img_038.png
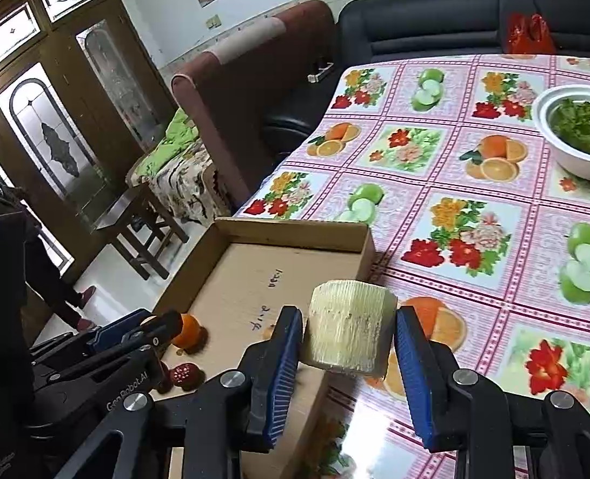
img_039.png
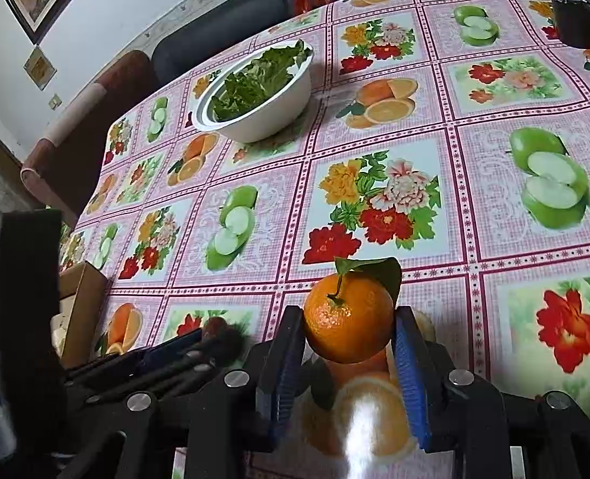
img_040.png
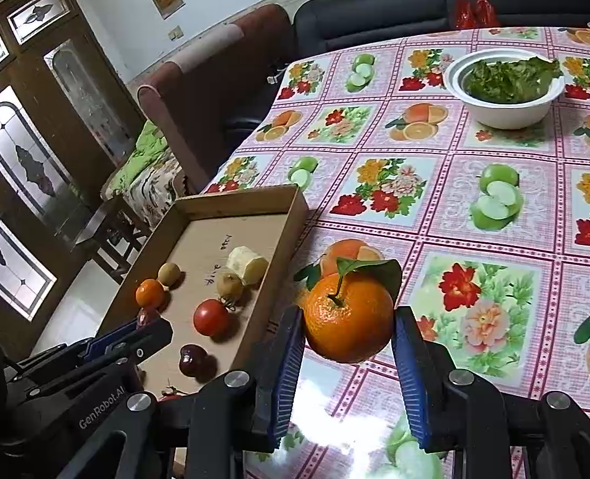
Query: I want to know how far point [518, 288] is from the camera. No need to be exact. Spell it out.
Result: twenty centimetres
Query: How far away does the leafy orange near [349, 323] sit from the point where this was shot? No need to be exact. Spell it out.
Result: eleven centimetres
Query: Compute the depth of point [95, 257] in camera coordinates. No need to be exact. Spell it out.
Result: one hundred eighty centimetres
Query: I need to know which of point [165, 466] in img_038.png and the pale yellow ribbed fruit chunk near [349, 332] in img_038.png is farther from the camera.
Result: the pale yellow ribbed fruit chunk near [349, 332] in img_038.png
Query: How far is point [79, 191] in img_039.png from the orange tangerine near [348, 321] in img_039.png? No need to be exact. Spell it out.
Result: one hundred fifty-five centimetres
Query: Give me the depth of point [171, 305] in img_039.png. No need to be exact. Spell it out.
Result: twenty-seven centimetres
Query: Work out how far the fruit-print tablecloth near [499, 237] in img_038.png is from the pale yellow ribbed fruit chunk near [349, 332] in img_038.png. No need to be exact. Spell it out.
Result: twenty-three centimetres
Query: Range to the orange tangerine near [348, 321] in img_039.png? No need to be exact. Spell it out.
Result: eleven centimetres
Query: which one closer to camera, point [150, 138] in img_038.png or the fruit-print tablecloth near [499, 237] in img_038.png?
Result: the fruit-print tablecloth near [499, 237] in img_038.png
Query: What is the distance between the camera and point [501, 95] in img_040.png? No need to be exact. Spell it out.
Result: twenty-eight centimetres
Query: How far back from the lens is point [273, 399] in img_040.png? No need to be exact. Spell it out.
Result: eight centimetres
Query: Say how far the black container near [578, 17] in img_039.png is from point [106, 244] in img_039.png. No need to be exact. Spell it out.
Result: sixty-two centimetres
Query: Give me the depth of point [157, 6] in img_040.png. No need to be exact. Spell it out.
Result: one hundred ninety-nine centimetres
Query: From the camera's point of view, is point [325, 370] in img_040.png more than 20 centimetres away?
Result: yes
